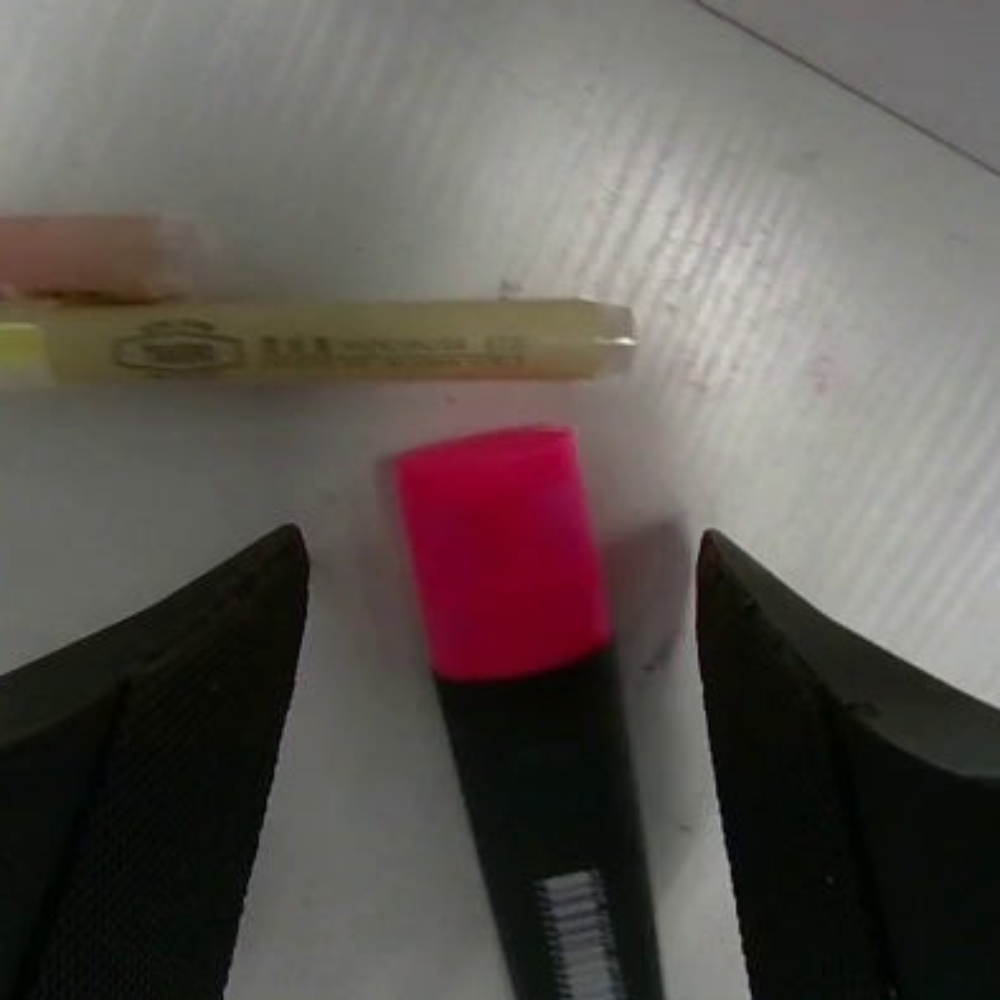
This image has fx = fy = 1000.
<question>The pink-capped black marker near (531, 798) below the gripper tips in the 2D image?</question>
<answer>Yes.</answer>
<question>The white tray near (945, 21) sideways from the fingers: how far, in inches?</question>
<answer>From here, 2.0 inches right.</answer>
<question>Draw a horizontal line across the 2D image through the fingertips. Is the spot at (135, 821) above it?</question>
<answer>No.</answer>
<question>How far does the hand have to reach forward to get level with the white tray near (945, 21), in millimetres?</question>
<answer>Looks like 20 millimetres.</answer>
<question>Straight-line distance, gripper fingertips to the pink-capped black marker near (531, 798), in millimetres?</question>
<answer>Around 36 millimetres, I'd say.</answer>
